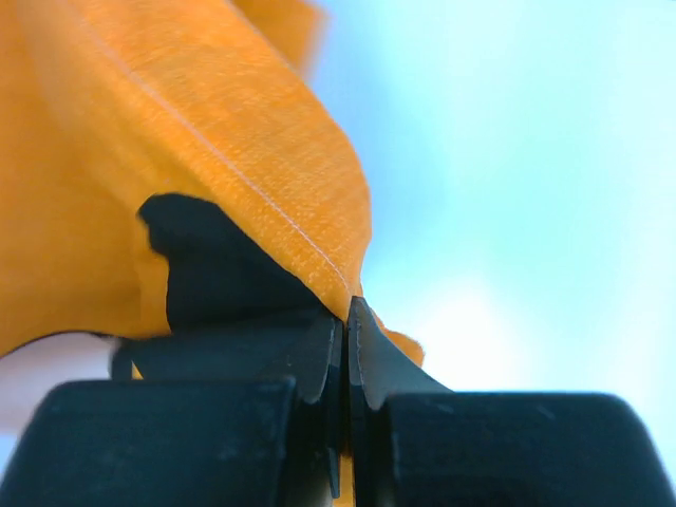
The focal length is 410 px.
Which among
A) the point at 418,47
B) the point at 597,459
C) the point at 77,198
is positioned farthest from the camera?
the point at 418,47

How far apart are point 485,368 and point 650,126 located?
23.9 centimetres

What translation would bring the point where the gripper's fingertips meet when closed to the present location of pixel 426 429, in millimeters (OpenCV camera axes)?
(5, -6, -118)

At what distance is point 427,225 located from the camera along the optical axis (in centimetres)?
32.1

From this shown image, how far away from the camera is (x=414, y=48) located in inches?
12.61

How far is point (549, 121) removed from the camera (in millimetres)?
329

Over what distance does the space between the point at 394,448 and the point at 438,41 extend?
349 millimetres

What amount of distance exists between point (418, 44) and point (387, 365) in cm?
30.5

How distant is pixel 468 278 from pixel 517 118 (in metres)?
0.133

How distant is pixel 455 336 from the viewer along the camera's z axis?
0.324 metres

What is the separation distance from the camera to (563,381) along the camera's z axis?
33.0 centimetres

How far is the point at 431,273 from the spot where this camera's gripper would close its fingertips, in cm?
18.6

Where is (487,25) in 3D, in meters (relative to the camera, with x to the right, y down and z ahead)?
(0.114, -0.181, 0.324)

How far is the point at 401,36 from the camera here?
0.319 m

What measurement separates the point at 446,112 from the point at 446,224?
0.088m

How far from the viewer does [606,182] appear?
332 mm

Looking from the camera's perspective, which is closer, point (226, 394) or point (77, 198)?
point (226, 394)

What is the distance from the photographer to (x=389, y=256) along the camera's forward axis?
31.6 centimetres

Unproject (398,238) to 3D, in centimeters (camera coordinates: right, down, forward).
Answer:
(4.2, -1.2, 31.8)

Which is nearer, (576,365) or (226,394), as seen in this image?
(226,394)

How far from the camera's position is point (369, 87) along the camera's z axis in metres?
0.315

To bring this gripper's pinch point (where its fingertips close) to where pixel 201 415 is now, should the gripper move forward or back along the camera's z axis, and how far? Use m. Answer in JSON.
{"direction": "back", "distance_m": 0.117}

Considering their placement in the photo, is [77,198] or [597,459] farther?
[77,198]

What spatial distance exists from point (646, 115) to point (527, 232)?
0.459 ft

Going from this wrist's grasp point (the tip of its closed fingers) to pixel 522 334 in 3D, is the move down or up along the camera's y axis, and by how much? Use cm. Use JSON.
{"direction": "down", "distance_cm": 4.5}

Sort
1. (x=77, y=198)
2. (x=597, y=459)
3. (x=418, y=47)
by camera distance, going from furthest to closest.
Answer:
(x=418, y=47), (x=77, y=198), (x=597, y=459)

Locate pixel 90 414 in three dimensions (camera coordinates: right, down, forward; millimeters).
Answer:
(-20, 13, 33)
